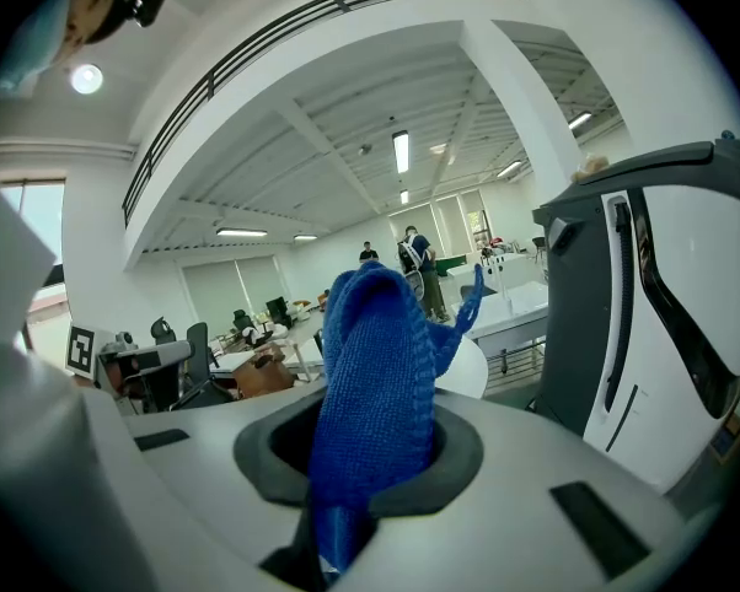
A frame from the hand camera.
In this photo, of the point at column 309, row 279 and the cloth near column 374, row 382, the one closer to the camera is the cloth near column 374, row 382.
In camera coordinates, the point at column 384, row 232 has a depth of 5.5 m.
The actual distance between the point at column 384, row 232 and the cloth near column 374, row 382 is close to 5.9 m.
